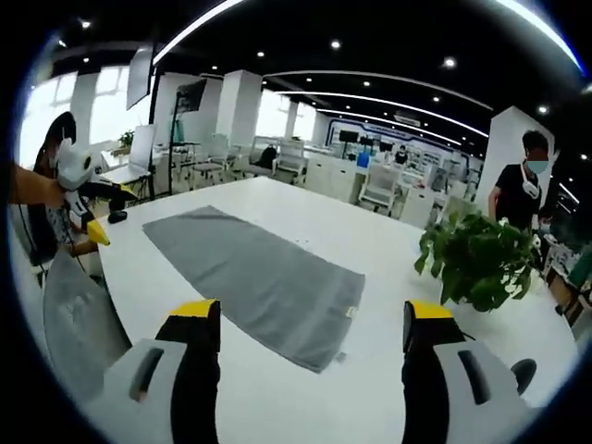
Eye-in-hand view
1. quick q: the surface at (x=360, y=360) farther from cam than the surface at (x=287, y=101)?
no
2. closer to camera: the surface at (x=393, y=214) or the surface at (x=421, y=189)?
Out of the surface at (x=393, y=214) and the surface at (x=421, y=189), closest to the camera is the surface at (x=421, y=189).
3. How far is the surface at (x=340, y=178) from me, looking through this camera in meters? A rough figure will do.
From the lens, the surface at (x=340, y=178) is about 2.8 m away.
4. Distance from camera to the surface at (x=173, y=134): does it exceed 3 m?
no
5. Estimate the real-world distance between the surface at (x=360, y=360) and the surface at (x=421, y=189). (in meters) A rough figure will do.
The straight-line distance between the surface at (x=360, y=360) and the surface at (x=421, y=189) is 2.7 m.
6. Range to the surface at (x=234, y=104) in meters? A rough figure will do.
The surface at (x=234, y=104) lies at roughly 3.7 m from the camera.
